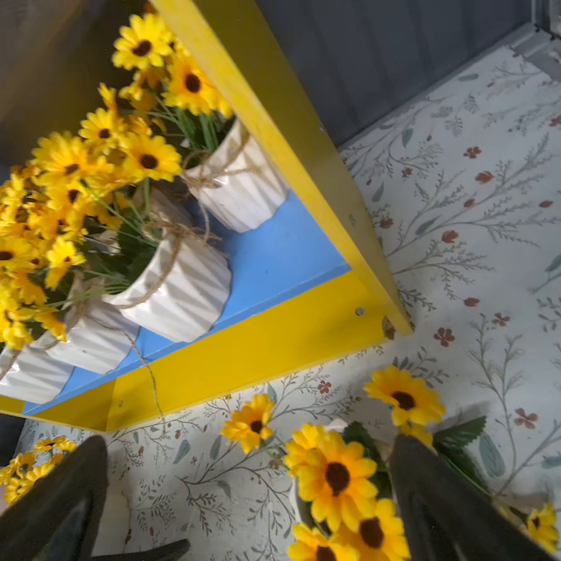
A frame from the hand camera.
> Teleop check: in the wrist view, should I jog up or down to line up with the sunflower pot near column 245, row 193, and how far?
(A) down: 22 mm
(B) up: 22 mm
B
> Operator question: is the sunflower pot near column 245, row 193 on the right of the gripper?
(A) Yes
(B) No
B
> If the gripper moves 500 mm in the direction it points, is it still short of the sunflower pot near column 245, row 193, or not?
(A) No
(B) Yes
A
